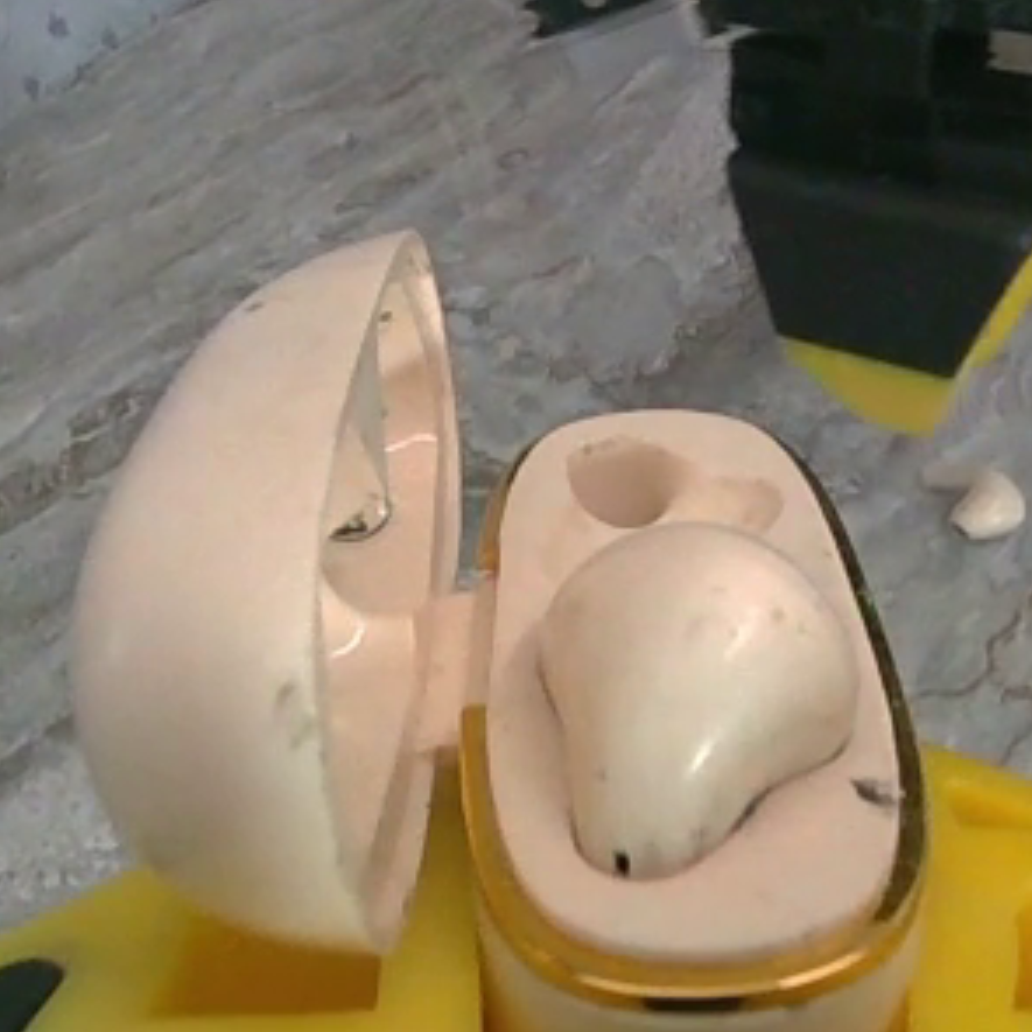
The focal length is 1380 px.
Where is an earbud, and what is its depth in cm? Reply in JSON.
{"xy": [697, 662], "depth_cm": 6.1}
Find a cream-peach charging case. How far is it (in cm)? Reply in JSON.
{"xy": [285, 641], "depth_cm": 5.8}
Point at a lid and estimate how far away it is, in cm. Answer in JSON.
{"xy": [278, 536], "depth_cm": 6.1}
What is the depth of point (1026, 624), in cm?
31.7
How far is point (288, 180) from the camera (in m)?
0.542
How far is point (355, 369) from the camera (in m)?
0.072
